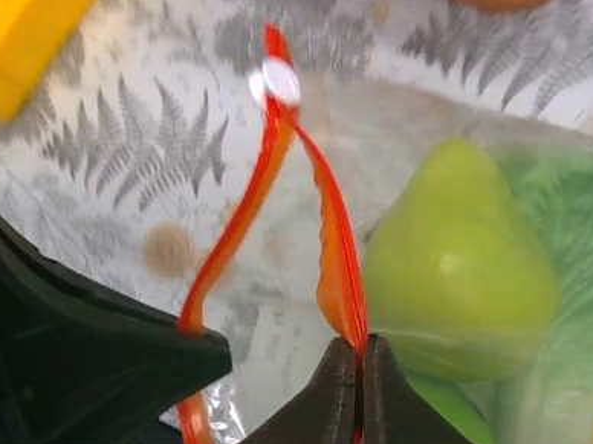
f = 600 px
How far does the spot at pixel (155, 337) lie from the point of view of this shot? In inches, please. 8.2 in.
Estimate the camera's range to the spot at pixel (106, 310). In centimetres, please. 20.9 cm.
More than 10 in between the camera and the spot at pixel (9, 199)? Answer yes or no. Yes.
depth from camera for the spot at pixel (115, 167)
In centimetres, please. 46.8 cm.
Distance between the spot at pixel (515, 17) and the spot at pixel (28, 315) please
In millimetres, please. 346 mm.
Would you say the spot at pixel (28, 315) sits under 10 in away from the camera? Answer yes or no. Yes.
